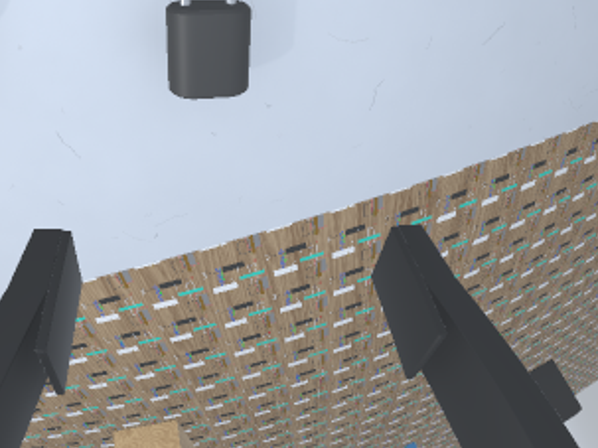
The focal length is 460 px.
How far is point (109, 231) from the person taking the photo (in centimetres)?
23.9

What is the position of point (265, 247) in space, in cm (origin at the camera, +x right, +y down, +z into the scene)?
(-8.5, 6.0, 115.3)

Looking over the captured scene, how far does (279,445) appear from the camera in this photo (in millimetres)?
2096

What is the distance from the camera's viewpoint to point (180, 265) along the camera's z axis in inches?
43.32

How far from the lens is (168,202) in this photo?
23.9 centimetres

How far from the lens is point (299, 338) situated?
4.845 feet

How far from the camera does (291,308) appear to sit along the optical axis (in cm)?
135.5

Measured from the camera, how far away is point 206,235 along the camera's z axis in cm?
26.3

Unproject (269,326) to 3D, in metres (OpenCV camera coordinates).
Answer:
(-0.084, 0.315, 1.382)

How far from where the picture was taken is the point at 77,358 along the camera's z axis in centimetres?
122.5

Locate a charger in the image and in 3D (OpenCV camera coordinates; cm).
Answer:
(208, 42), at (-3.3, -7.2, 16.7)
